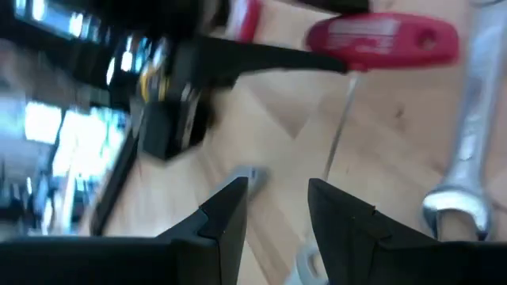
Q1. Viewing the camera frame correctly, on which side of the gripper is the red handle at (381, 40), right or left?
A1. Right.

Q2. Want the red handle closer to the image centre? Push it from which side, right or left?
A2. Right.

